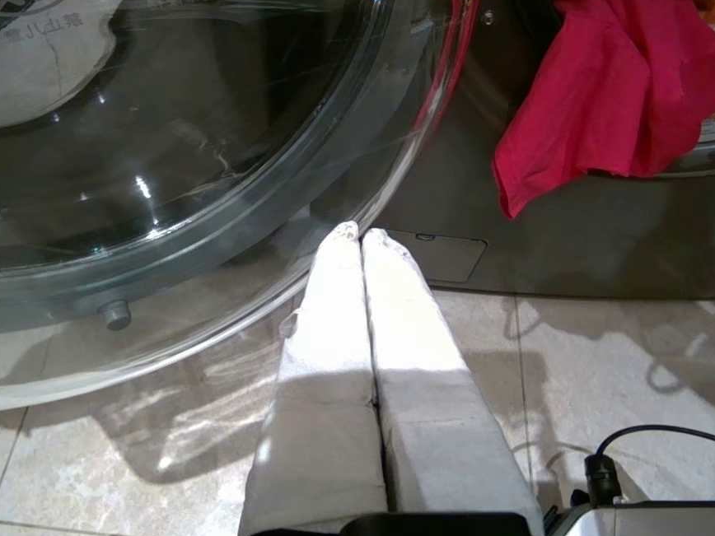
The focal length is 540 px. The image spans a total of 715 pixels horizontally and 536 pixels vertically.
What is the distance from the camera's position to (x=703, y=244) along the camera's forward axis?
0.71 meters

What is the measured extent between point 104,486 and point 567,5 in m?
0.72

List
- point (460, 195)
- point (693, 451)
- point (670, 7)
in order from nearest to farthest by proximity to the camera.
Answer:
1. point (670, 7)
2. point (460, 195)
3. point (693, 451)

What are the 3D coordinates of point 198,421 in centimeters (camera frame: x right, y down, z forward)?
(-21.3, 20.4, 69.1)

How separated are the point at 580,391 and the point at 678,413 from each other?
5.22 inches

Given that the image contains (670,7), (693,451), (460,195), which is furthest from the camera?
(693,451)

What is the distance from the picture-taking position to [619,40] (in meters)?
0.47

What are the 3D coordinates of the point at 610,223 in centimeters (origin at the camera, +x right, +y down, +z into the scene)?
(30.0, -5.3, 66.7)

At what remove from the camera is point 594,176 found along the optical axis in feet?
1.95

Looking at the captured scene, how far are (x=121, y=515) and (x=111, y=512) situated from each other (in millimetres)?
13

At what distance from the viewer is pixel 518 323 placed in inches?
32.00

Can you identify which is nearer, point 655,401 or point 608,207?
point 608,207

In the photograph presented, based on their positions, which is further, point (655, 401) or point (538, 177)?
point (655, 401)

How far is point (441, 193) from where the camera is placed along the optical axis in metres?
0.63

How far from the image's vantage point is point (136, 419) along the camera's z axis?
0.68 meters

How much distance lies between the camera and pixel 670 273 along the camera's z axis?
0.78 metres

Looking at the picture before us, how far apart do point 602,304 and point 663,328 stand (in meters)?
0.09

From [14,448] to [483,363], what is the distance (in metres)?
0.64

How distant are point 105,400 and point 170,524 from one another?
19.2 centimetres

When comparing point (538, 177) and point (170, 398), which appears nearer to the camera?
point (538, 177)

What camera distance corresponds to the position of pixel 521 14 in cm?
46.8

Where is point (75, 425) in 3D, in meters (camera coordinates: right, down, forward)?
(-0.376, 0.209, 0.672)

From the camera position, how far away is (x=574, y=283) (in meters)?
0.79
